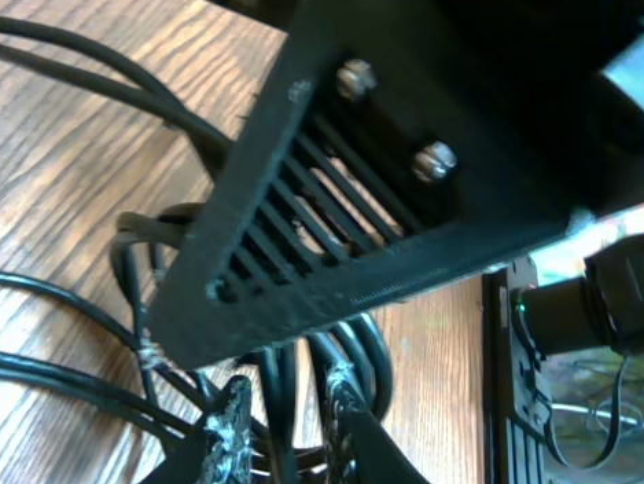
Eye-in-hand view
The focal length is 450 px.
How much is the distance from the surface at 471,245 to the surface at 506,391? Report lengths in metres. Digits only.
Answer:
0.35
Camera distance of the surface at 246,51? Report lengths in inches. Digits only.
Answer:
12
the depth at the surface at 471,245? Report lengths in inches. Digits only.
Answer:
3
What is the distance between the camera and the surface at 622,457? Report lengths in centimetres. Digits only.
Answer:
123
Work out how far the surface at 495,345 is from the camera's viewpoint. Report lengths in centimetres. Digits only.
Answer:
41
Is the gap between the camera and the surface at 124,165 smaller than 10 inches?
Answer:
Yes
